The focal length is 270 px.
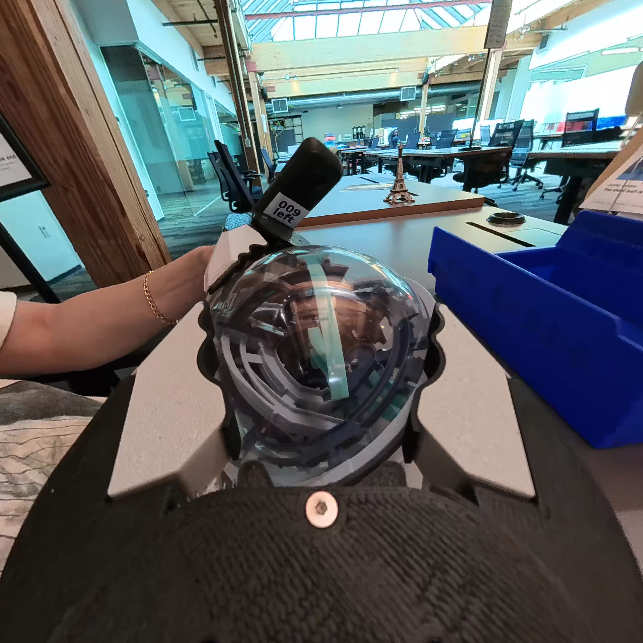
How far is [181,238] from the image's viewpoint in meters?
3.821

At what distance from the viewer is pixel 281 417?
116mm

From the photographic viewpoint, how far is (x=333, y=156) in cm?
23.9

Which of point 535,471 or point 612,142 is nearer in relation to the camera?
point 535,471

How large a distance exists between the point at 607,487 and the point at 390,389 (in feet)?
0.612

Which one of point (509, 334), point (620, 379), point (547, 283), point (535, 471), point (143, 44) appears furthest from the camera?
point (143, 44)

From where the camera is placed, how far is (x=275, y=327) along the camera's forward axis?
129mm

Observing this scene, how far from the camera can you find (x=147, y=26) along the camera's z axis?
4.146 metres

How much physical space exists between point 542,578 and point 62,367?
1.430 feet

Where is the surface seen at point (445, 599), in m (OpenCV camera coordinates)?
(0.018, 0.041, 0.040)

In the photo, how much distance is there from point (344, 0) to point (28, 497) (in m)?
7.524

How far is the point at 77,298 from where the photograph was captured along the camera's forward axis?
31.7 cm

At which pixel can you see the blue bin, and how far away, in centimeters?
(543, 313), 22.1 centimeters

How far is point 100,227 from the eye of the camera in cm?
73.0

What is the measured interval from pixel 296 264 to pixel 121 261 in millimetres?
867

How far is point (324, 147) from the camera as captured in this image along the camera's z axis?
0.764 feet

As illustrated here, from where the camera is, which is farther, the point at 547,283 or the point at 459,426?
the point at 547,283

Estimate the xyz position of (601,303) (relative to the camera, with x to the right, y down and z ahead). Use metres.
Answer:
(0.368, -0.024, 0.355)
